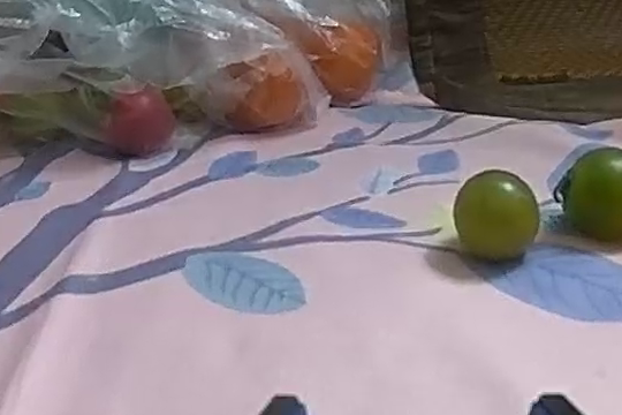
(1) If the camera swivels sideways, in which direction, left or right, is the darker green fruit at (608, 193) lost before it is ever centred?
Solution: Left.
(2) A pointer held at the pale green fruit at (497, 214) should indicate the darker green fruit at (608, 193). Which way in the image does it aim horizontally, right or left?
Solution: Right.
